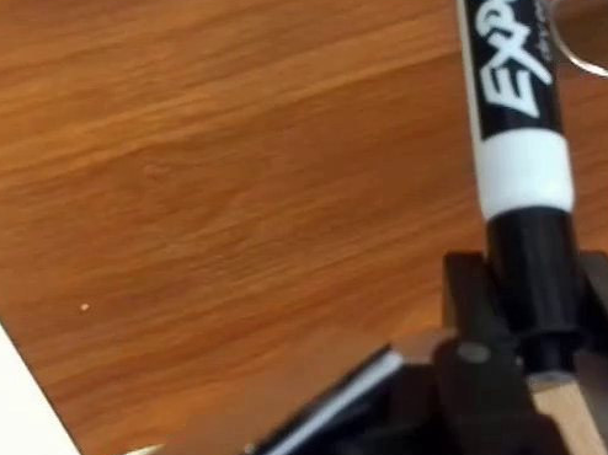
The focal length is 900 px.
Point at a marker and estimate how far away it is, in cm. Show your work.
Position in the image: (511, 74)
Endpoints: (467, 91), (555, 80)
Apparent size = √((555 − 467)² + (91 − 80)²) = 89 px
Actual size ≈ 1.6 cm
Depth = focal length × actual size / apparent size = 900 × 1.6 / 89 = 16.2 cm
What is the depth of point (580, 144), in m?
0.333
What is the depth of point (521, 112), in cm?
16.4
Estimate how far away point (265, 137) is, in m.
0.321
